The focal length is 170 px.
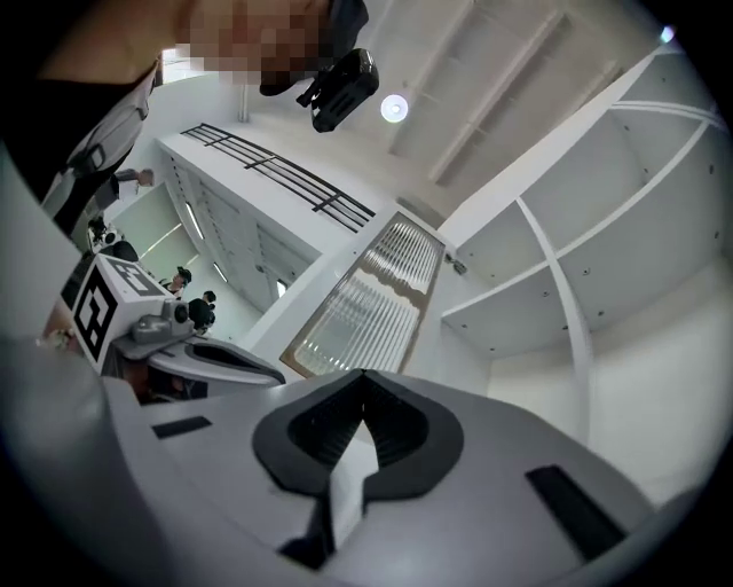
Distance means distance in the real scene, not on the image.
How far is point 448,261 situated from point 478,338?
0.840 ft

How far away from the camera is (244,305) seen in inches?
196.46

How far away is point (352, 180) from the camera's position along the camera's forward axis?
3.147 metres

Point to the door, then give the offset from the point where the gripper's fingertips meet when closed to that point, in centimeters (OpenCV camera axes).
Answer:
[367,304], offset (0.4, -1.6, 25.5)

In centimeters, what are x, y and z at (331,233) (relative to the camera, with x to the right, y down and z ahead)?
(-42.0, -60.7, 189.1)

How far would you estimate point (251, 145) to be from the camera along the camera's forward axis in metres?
2.412

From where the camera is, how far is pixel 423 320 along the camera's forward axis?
0.392 metres

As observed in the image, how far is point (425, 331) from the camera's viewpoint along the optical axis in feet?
1.246

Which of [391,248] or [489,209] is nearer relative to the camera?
[391,248]

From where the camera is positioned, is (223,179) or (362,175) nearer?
(223,179)

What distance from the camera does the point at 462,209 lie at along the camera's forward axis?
1747 mm

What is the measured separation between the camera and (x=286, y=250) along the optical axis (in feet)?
8.005

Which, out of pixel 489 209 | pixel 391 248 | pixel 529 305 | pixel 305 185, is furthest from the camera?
pixel 305 185

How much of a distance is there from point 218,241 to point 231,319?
2.616 metres

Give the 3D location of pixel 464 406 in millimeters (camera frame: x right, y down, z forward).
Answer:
(41, 51, 59)

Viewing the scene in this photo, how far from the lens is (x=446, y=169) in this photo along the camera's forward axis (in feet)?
11.004

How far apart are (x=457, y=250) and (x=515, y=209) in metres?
0.239

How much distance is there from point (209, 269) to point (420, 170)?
7.312 m
